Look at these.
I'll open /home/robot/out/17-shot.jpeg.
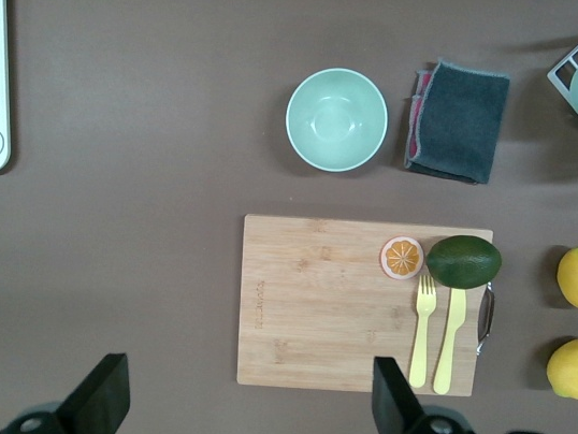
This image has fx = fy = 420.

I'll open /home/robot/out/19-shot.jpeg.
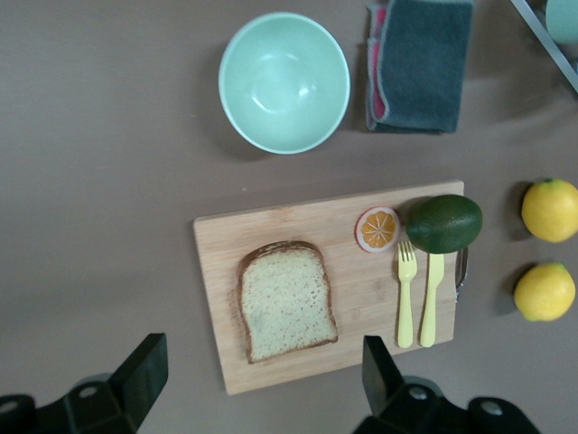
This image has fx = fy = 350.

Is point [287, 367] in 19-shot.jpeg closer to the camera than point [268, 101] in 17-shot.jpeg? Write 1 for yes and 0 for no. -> 1
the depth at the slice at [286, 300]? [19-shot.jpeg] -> 413 mm
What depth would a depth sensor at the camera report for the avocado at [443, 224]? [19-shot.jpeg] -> 377 mm
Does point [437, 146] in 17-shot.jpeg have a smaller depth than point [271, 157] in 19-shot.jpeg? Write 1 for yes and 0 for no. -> 0
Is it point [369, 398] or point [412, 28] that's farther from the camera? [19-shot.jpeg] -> point [412, 28]
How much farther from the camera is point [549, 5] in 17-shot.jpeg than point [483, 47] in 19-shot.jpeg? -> 126 mm
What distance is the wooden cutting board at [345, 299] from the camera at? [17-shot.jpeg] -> 561 mm
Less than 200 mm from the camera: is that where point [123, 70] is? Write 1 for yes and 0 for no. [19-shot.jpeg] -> 0
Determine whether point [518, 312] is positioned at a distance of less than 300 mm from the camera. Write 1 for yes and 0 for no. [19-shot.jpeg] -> 0
